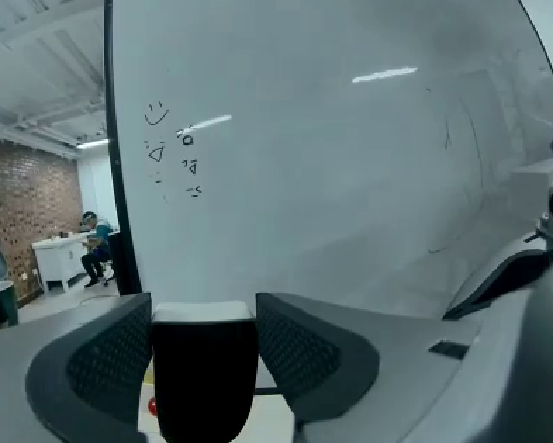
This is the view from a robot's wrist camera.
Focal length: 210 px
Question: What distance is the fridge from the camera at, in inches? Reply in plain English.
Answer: I can't see the fridge here.

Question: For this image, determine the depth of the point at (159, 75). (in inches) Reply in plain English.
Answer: Around 9.6 inches.

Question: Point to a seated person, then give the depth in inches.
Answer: (94, 241), 94.5 inches

